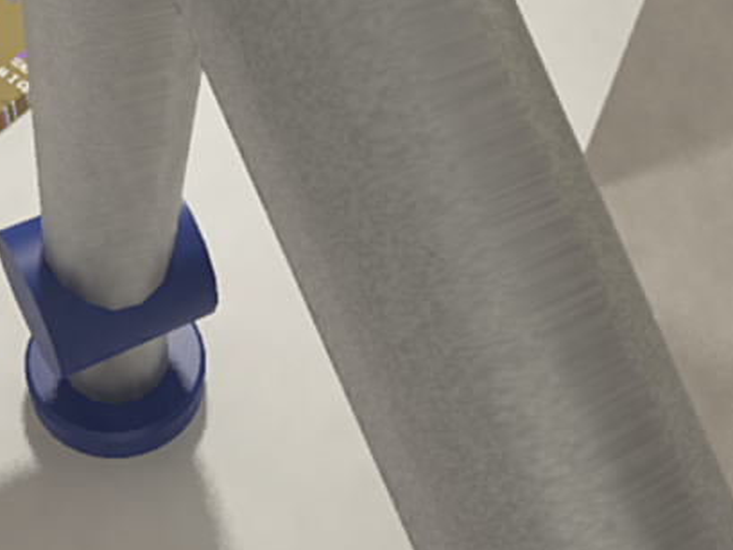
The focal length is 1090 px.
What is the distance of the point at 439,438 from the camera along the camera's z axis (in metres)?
0.21

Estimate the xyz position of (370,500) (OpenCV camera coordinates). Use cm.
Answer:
(0.2, 14.4, 69.0)

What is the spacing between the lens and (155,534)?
656 millimetres

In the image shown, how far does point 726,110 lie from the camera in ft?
6.36

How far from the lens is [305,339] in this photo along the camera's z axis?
0.74 m

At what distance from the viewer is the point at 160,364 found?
657 mm

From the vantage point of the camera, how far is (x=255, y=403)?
714 millimetres

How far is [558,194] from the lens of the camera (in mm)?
209

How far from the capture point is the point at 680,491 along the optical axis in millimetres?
205

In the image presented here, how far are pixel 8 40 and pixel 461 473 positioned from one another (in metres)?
0.71

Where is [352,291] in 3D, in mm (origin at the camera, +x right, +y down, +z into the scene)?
(-3, 3, 211)

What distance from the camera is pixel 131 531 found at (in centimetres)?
65.5

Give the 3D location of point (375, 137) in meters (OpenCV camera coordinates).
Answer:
(0.002, -0.025, 0.203)
